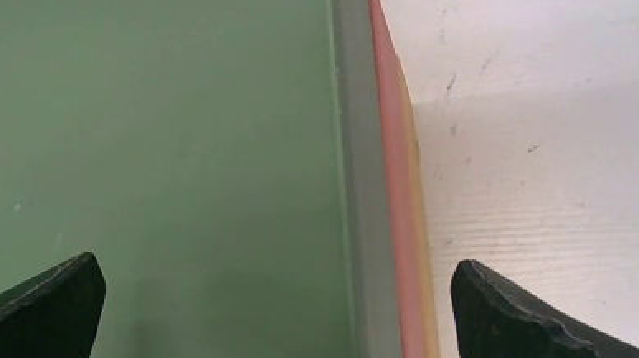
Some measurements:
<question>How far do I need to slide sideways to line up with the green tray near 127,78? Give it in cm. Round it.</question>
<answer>left: 4</answer>
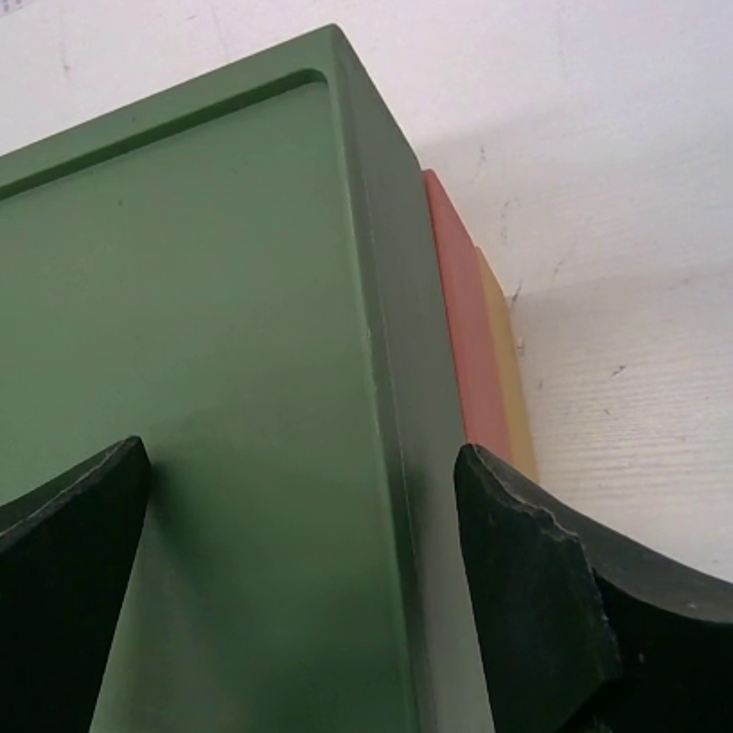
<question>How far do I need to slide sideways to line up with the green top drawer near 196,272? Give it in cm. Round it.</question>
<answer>left: 2</answer>
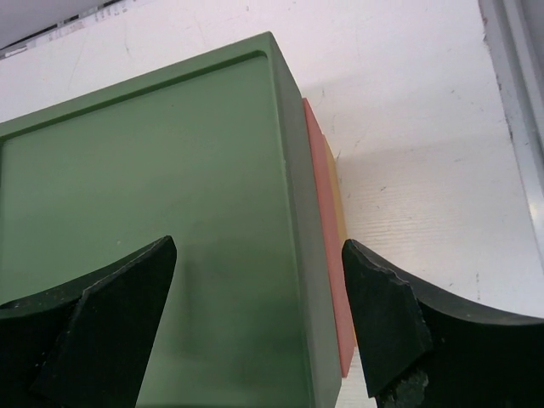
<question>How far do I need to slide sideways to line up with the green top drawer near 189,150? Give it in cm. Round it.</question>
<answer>left: 4</answer>
